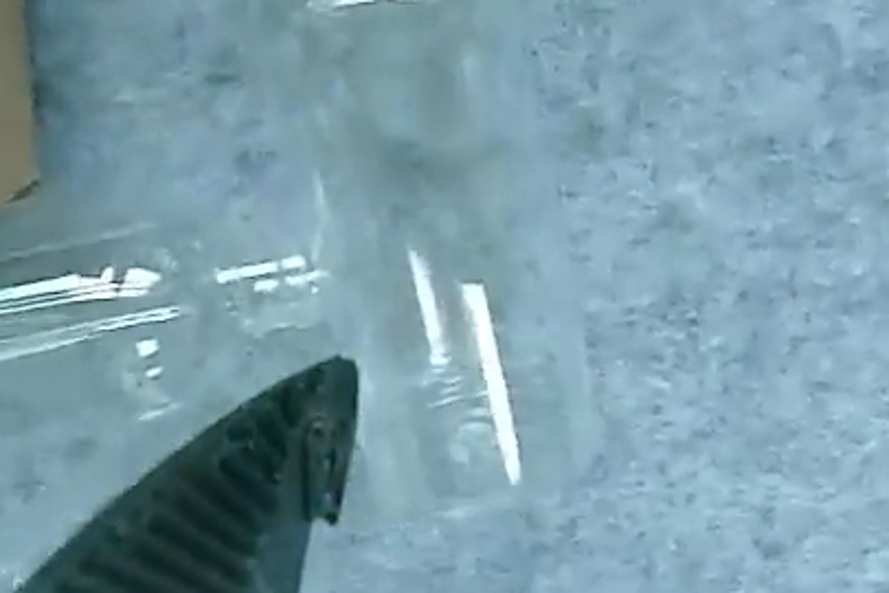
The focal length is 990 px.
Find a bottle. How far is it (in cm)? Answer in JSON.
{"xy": [400, 66], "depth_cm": 17.7}
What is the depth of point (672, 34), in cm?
17.4
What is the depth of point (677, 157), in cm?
18.1
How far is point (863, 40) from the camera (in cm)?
17.4
